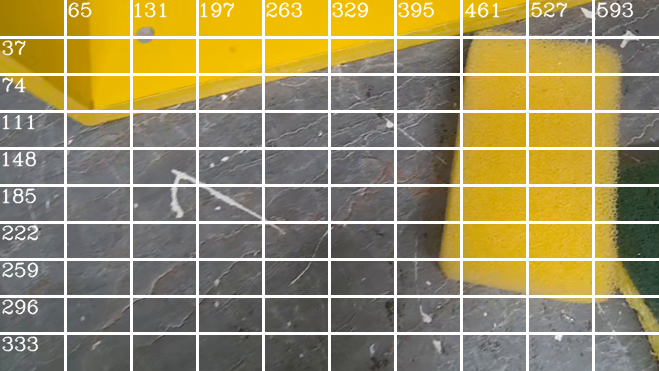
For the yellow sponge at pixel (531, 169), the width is 71 mm.
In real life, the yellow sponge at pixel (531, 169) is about 113 mm long.
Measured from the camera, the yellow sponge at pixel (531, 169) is 173 mm away.
